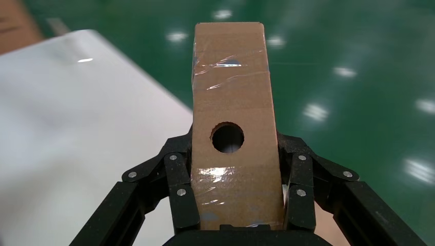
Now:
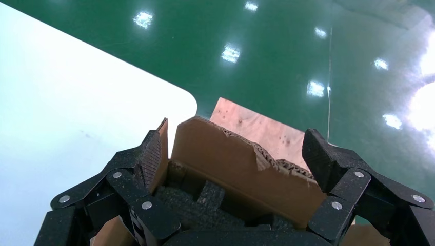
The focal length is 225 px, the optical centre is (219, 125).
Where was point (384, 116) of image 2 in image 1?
out of view
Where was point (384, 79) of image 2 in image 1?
out of view
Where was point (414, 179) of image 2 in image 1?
out of view
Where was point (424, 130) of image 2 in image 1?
out of view
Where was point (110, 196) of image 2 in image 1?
on the gripper
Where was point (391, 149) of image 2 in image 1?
out of view
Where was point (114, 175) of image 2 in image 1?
on the gripper
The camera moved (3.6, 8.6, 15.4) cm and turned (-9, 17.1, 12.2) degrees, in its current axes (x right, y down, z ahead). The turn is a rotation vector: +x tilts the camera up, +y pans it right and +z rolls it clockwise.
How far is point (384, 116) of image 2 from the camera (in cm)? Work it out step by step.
Same point in image 1: out of view, so can't triangulate
Depth by eye: about 57.2 cm
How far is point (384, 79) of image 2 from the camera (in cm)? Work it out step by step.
Same point in image 1: out of view, so can't triangulate
Depth by eye: about 63.2 cm
